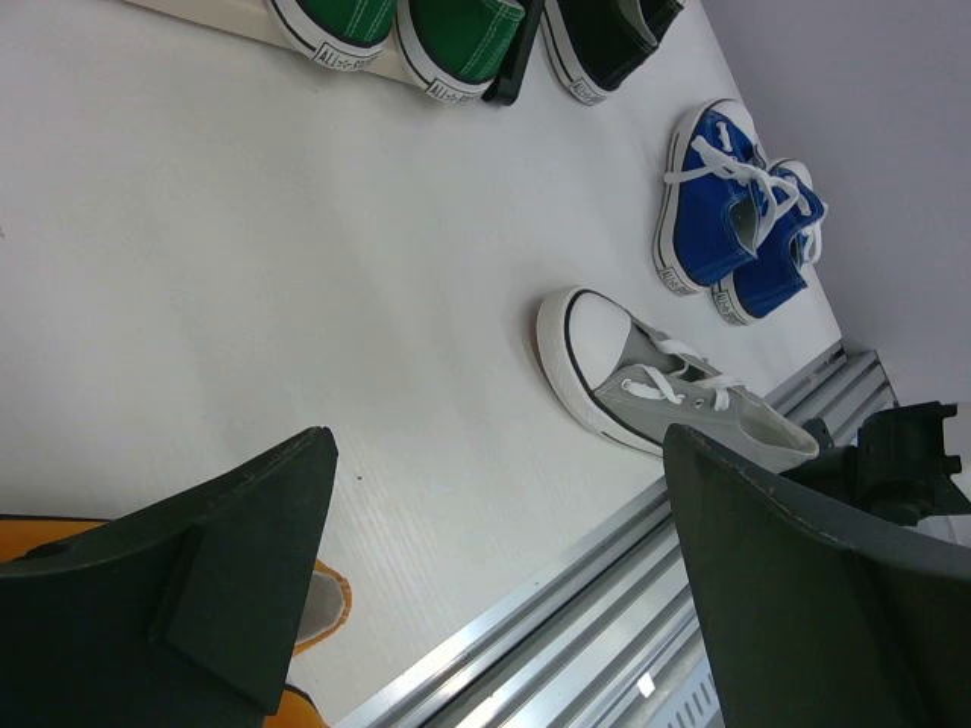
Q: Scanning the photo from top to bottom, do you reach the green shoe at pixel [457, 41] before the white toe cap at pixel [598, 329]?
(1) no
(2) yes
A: 2
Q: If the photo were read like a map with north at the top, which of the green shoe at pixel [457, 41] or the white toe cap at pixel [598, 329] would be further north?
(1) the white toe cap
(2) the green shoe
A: 2
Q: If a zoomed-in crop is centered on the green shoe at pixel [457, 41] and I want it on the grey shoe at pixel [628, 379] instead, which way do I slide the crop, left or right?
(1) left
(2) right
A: 2
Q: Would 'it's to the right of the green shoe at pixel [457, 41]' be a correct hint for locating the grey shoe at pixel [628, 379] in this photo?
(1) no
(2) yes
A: 2
